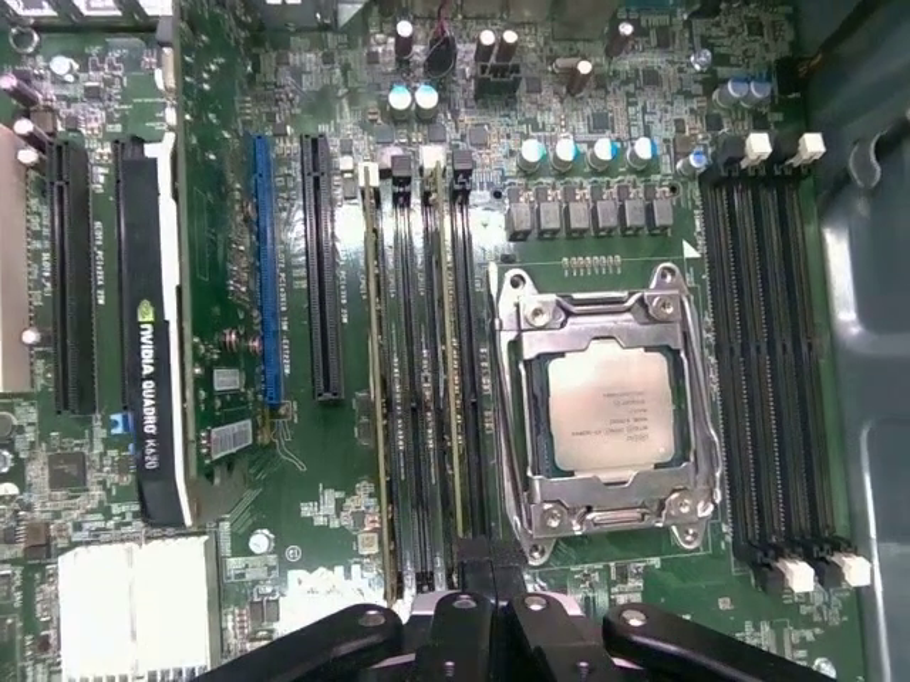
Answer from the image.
Query: If you rotated the image a half turn, which side of the processor would the graphics card at (150, 327) be on, left or right?
A: left
B: right
Result: B
Query: Seen from the reverse side of a transparent slide of this photo, which side of the graphics card at (150, 327) is the processor on: right or left?
A: left
B: right
Result: A
Query: If a depth map placed the graphics card at (150, 327) at the distance where the processor really is, would the mapped distance for the graphics card at (150, 327) be too high or too low?
A: too high
B: too low
Result: A
